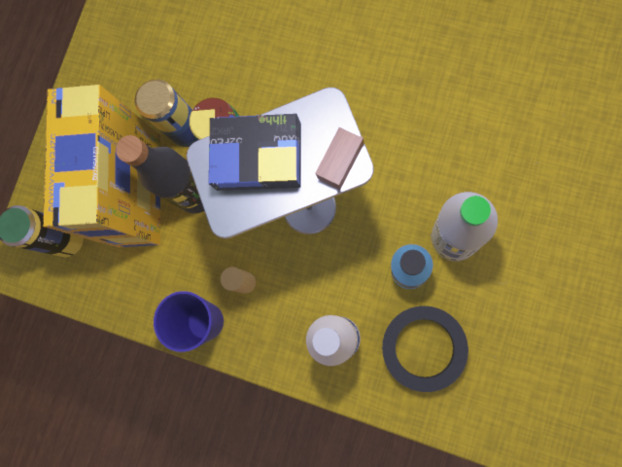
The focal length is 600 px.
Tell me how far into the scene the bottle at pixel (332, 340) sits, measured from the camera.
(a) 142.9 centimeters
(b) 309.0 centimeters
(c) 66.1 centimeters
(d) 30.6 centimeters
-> (c)
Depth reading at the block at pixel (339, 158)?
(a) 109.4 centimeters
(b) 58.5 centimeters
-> (b)
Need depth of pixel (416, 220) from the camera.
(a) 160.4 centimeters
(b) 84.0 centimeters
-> (b)
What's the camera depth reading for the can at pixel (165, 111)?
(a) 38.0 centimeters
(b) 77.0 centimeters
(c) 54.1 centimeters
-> (b)
